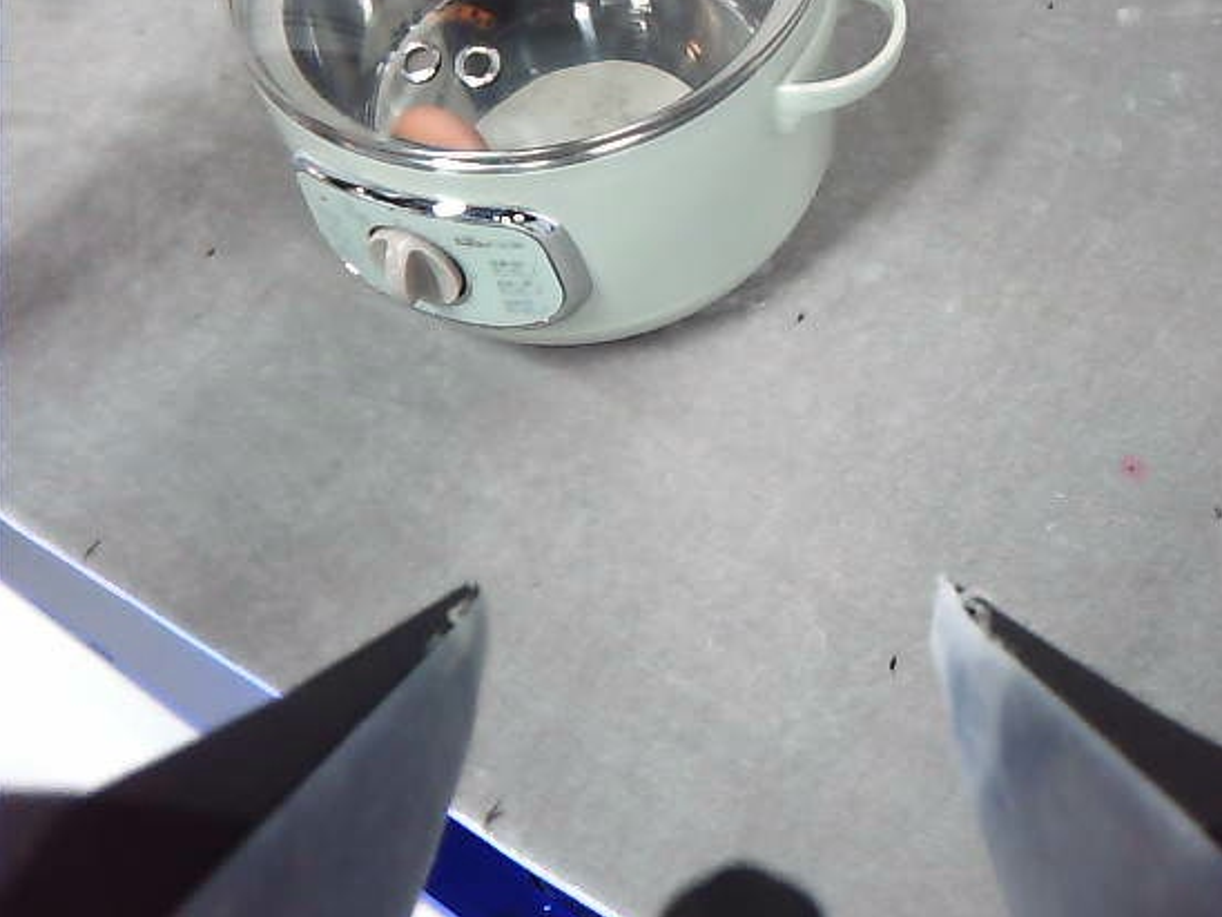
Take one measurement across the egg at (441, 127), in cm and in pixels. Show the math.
True size ~ 3.9 cm
Opposite edges: (398, 117), (482, 138)
Apparent size = sqrt((482 - 398)**2 + (138 - 117)**2) = 87 px
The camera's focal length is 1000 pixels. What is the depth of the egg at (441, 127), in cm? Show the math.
Distance = focal length * true size / apparent size = 1000 * 3.9 / 87 = 44.8 cm
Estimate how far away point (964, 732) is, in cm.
12.2
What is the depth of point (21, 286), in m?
0.505
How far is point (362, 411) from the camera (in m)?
0.461
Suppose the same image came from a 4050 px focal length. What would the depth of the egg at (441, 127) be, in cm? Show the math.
Distance = focal length * true size / apparent size = 4050 * 3.9 / 87 = 181.6 cm
